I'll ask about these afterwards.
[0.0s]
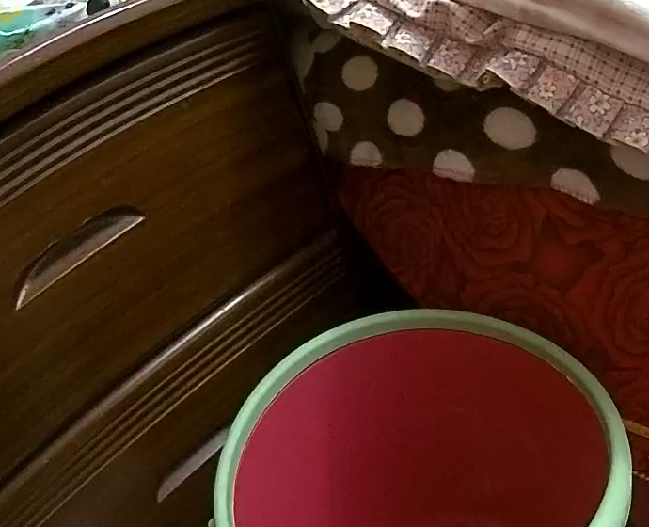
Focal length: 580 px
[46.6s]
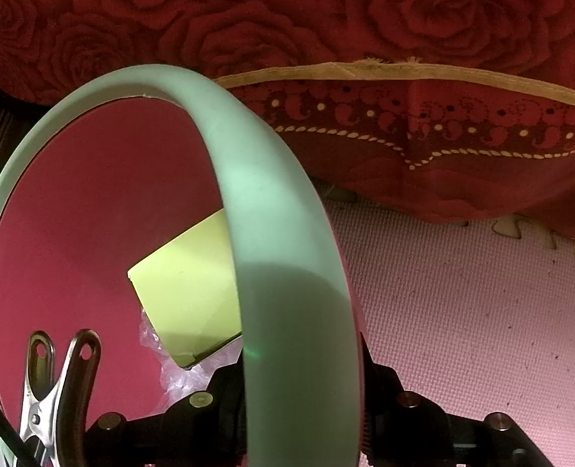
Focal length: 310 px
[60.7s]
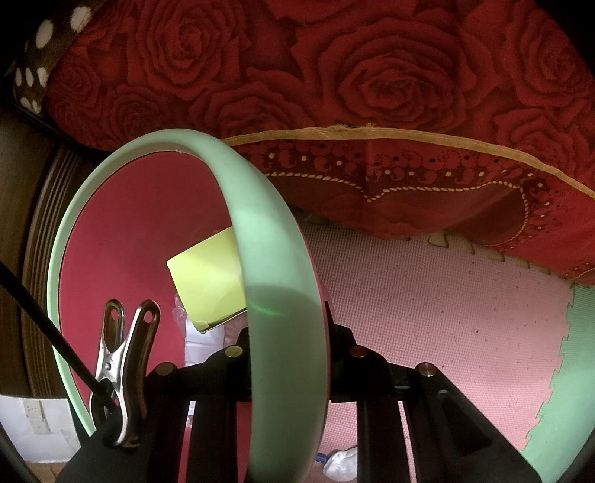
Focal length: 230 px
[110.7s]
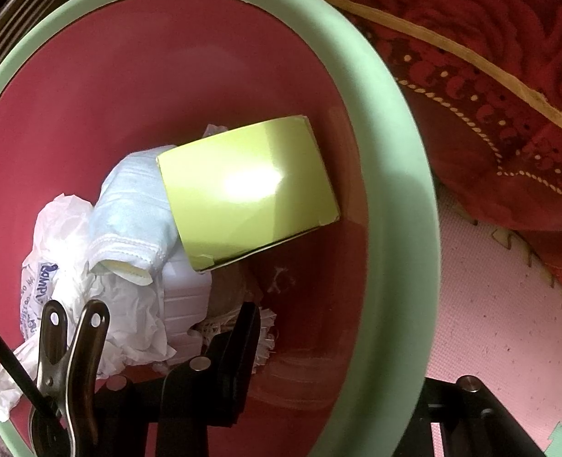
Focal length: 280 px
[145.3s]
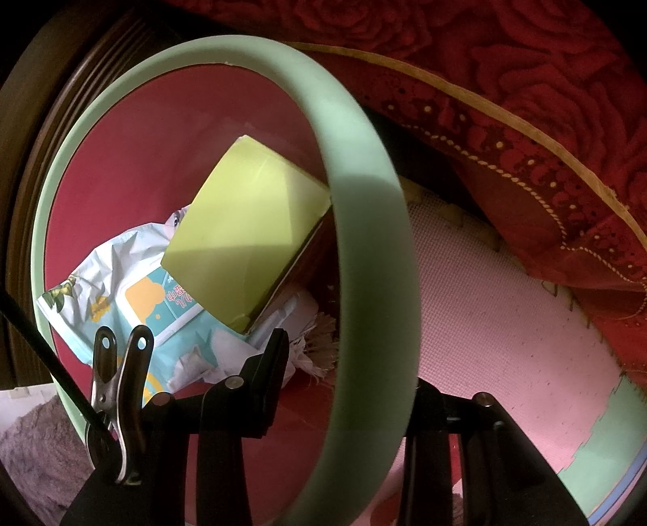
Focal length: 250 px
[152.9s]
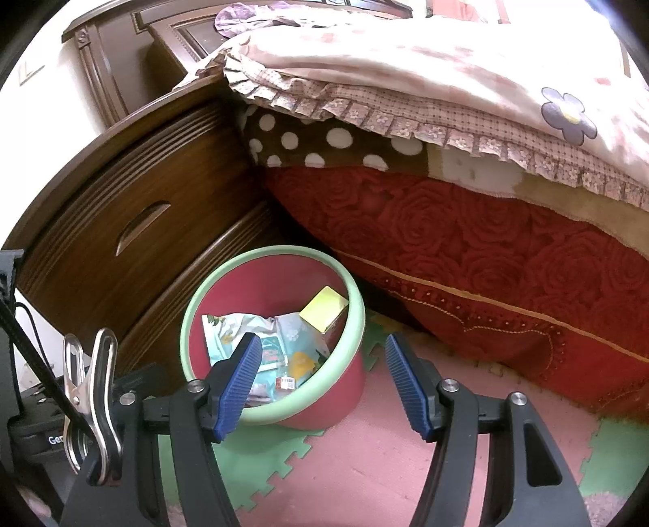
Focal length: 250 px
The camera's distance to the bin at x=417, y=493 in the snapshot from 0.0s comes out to forty-six centimetres.
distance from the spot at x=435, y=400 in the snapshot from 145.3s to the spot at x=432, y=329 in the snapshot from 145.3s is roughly twenty-one centimetres
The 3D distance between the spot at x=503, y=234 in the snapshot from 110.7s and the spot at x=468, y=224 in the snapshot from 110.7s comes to four centimetres.
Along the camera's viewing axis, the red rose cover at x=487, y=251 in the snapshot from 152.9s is twenty-three centimetres out.
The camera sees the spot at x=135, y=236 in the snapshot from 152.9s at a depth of twenty-five centimetres.
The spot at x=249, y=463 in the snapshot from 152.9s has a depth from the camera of thirty-seven centimetres.
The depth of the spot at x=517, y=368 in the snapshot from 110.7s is twenty centimetres.
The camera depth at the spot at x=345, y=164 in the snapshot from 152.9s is twenty-seven centimetres.
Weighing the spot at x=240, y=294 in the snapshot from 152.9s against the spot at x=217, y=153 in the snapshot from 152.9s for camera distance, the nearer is the spot at x=217, y=153 in the snapshot from 152.9s.
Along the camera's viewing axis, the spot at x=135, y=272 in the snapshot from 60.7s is eighteen centimetres out.
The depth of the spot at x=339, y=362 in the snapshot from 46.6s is six centimetres.
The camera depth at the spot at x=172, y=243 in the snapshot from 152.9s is thirty centimetres.
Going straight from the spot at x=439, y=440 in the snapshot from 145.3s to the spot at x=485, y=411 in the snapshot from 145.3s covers three centimetres.
